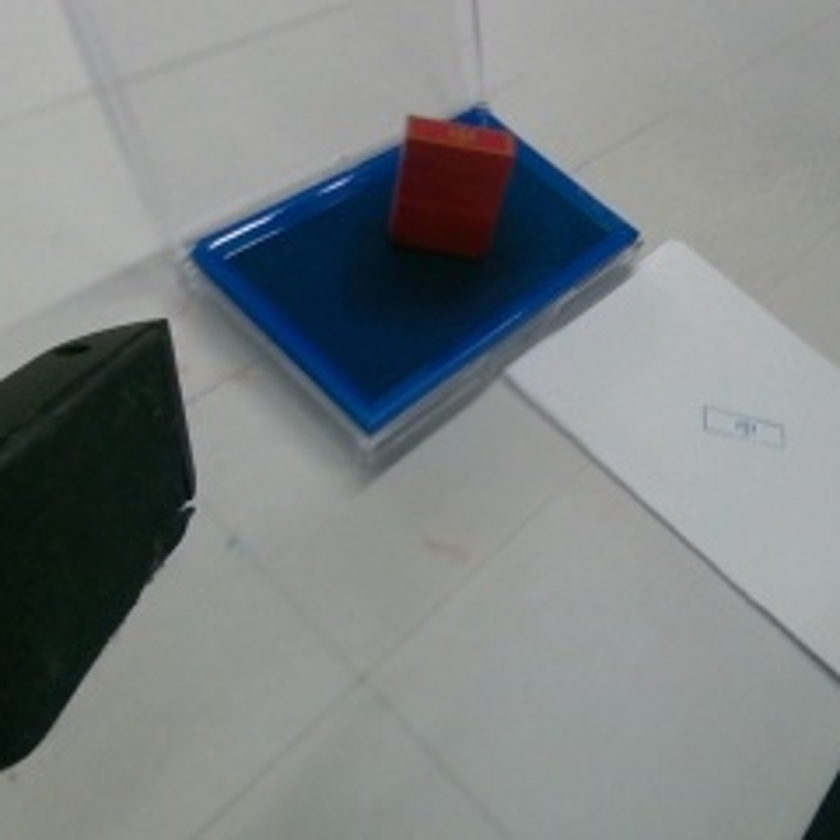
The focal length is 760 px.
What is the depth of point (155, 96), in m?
0.219
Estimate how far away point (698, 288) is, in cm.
29.4
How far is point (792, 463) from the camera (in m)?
0.258
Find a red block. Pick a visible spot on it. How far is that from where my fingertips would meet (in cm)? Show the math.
Where the fingertips would meet: pixel (541, 387), depth ~ 10.8 cm
Red block: pixel (453, 180), depth ~ 23.0 cm
Forward = object depth - fingertip depth = 23.0 - 10.8 = 12.2 cm
Right of the fingertips ~ -2.1 cm
Down from the fingertips ~ -6.8 cm
Straight-line distance = sqrt(forward**2 + right**2 + down**2) = sqrt(12.2**2 + (-2.1)**2 + (-6.8)**2) = 14.1 cm
